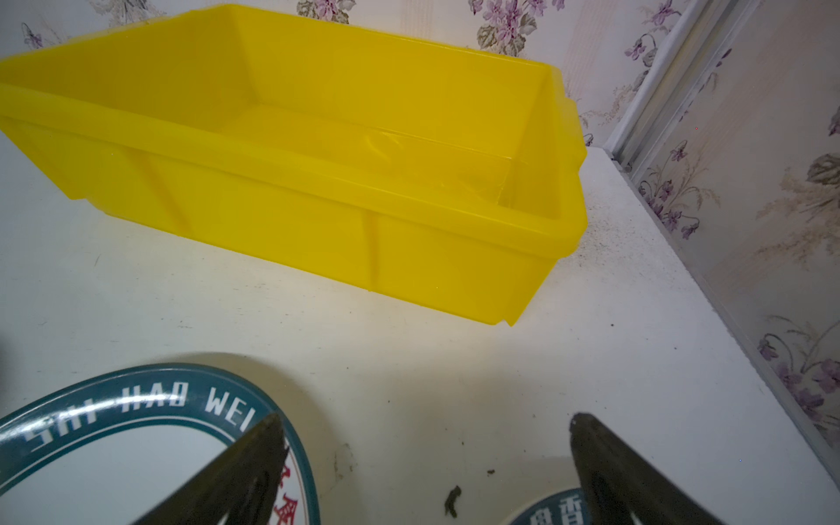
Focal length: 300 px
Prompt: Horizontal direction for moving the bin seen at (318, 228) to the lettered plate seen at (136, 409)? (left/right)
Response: left

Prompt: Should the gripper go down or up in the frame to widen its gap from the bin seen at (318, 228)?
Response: down

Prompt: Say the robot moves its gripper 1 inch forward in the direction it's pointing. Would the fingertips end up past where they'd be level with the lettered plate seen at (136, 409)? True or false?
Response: False

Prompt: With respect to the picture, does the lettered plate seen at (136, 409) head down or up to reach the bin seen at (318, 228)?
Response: up

